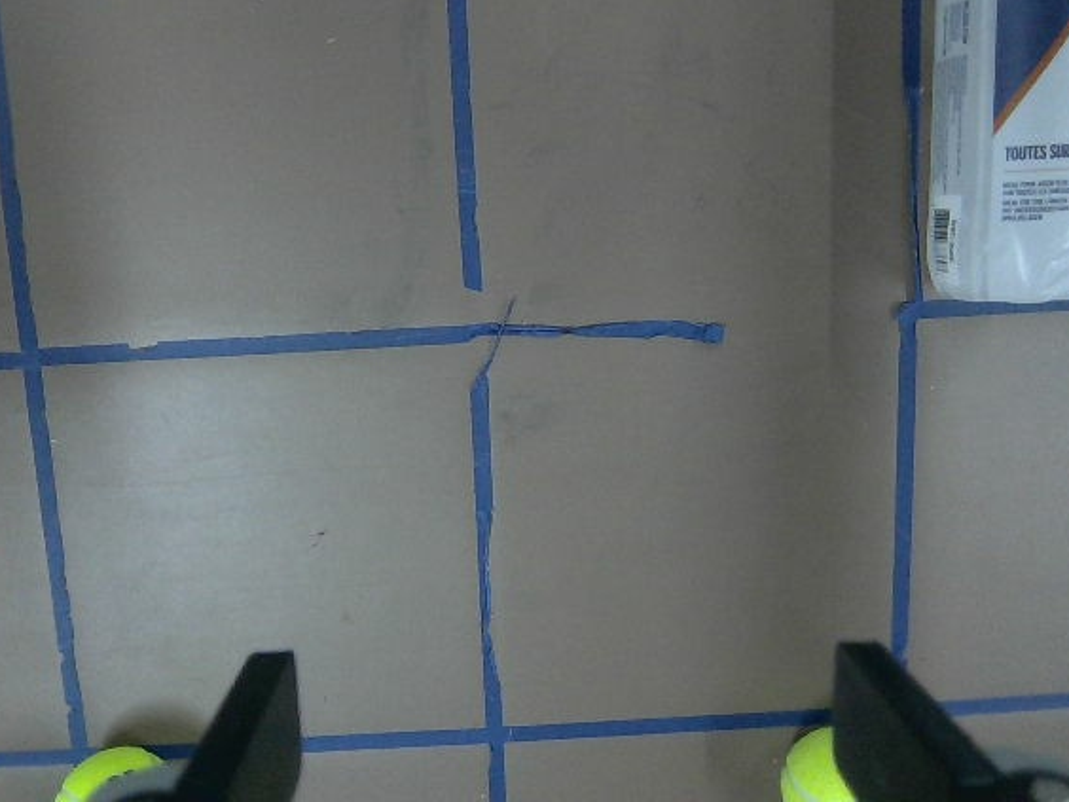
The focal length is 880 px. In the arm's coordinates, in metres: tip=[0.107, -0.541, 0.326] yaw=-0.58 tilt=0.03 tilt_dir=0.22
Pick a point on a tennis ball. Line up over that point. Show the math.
Tennis ball: at (101, 768)
Spot straight below the gripper: (511, 402)
Gap right in the image ~ -0.228 m
Gap up in the image ~ -0.194 m
Image right, in the arm's axes = (cos(yaw), sin(yaw)) = (cos(-0.58), sin(-0.58)) = (0.836, -0.548)
Image up, in the arm's axes = (-sin(yaw), cos(yaw)) = (0.548, 0.836)
Move = gap right * image right + gap up * image up = -0.228 * (0.836, -0.548) + (-0.194) * (0.548, 0.836) = (-0.297, -0.037) m
New position = tip + move = (0.107, -0.541) + (-0.297, -0.037) = (-0.190, -0.578) m
Length of the move = sqrt((-0.297)**2 + (-0.037)**2) = 0.299 m
Lined up before the move (within 0.02 m)? 0.299 >= 0.02, so no
